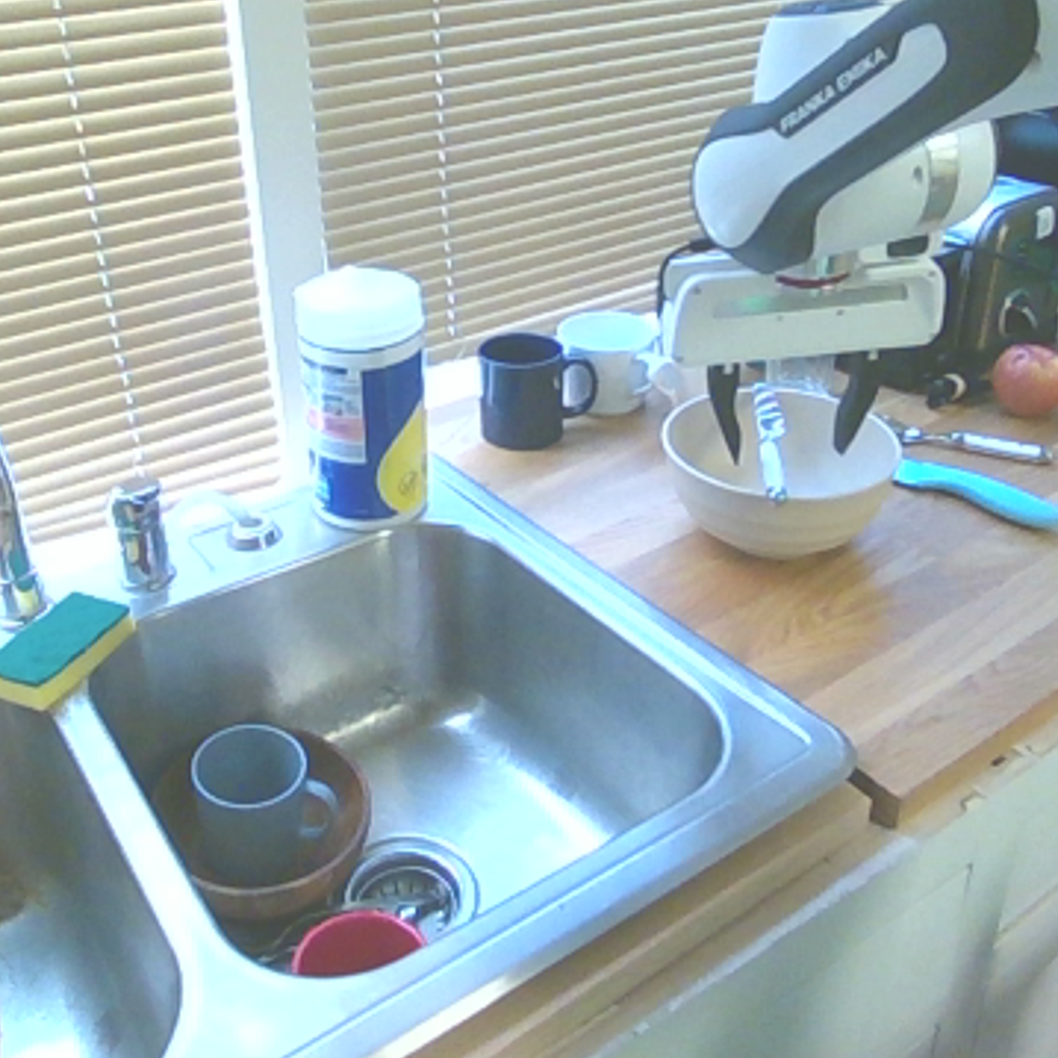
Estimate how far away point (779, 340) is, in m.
0.841
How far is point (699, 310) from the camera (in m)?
0.828
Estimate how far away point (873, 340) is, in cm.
84.3
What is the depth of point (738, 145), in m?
0.652
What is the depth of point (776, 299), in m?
0.828
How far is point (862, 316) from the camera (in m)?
0.834
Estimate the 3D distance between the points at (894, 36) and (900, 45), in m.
0.005
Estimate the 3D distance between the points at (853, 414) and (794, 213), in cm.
30.8
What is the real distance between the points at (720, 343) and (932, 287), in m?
0.150
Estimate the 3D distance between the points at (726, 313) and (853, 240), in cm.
16.9
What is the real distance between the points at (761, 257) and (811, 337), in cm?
20.1
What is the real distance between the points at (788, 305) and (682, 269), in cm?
8.0
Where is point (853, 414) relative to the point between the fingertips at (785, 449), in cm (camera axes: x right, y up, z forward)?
4.2, 2.9, -2.8
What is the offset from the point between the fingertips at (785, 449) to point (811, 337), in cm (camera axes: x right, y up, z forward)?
-0.4, 8.6, -7.0
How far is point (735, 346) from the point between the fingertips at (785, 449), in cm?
12.0
